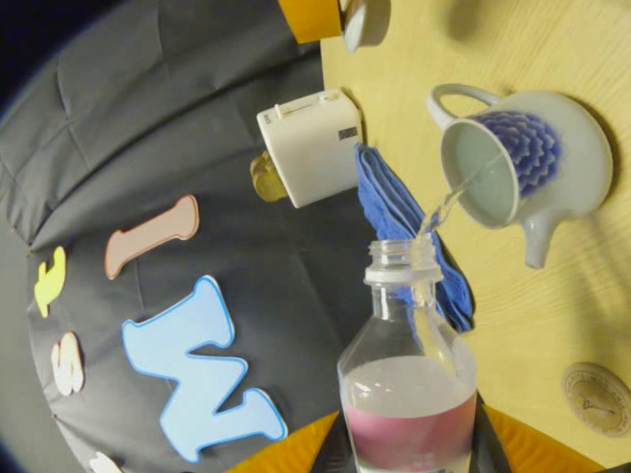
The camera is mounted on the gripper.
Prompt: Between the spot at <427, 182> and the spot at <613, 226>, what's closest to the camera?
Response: The spot at <613, 226>.

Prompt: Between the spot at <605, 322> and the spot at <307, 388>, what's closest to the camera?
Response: The spot at <605, 322>.

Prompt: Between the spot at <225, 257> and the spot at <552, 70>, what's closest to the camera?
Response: The spot at <552, 70>.

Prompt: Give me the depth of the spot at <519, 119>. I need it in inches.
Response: ~4.0 inches.

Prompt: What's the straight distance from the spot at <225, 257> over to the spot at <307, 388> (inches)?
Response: ~13.5 inches.

